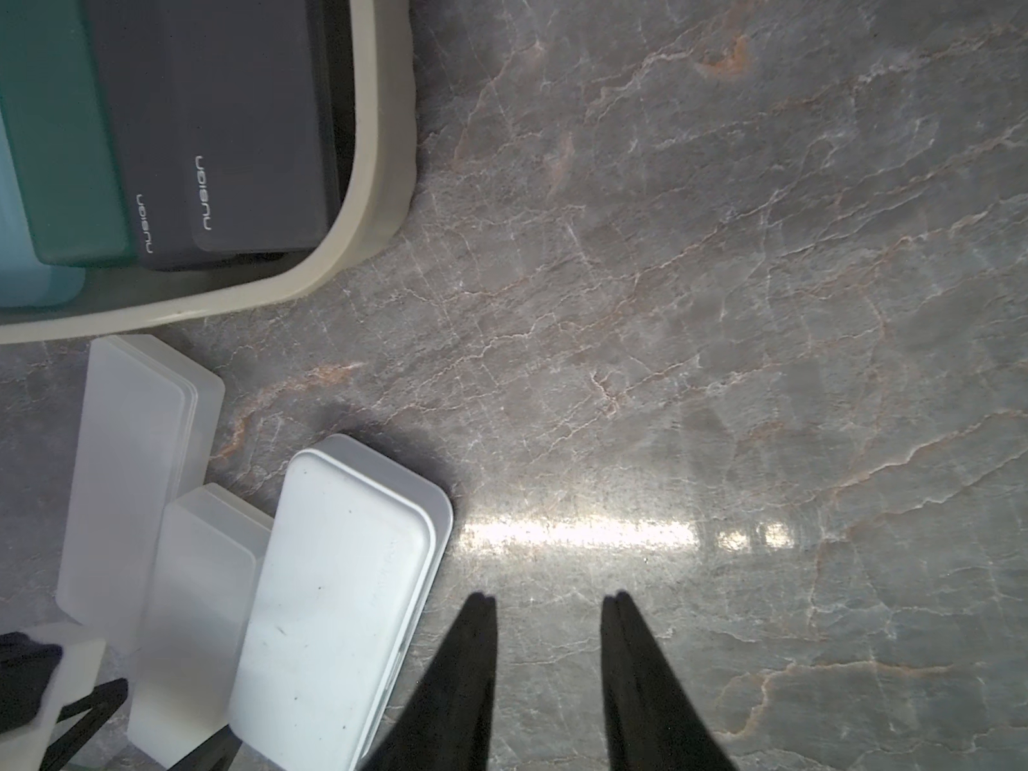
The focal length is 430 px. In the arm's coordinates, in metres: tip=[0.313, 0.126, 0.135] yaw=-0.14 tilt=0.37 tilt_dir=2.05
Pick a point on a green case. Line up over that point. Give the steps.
Green case: at (37, 46)
Where the gripper would land: (600, 443)
Error right in the image: about -0.272 m
Error up in the image: about 0.175 m
Image right, in the arm's axes = (cos(yaw), sin(yaw)) = (cos(-0.14), sin(-0.14)) = (0.990, -0.140)
Image up, in the arm's axes = (-sin(yaw), cos(yaw)) = (0.140, 0.990)
Move = error right * image right + error up * image up = -0.272 * (0.990, -0.140) + 0.175 * (0.140, 0.990) = (-0.245, 0.211) m
Goal = tip + move = (0.313, 0.126) + (-0.245, 0.211) = (0.068, 0.337) m
Length of the move = sqrt((-0.245)^2 + 0.211^2) = 0.323 m
Already lined up (within 0.02 m)? 0.323 >= 0.02, so no
